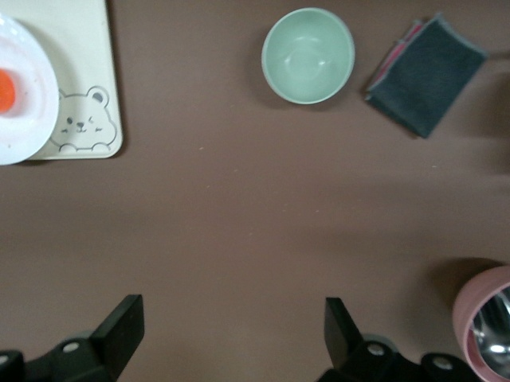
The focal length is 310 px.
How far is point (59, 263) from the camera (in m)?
0.552
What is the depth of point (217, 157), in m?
0.498
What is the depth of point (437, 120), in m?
0.457
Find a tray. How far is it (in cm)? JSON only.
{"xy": [88, 64], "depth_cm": 47.4}
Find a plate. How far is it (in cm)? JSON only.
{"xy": [29, 111], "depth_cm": 49.3}
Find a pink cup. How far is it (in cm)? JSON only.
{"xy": [485, 318], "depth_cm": 48.3}
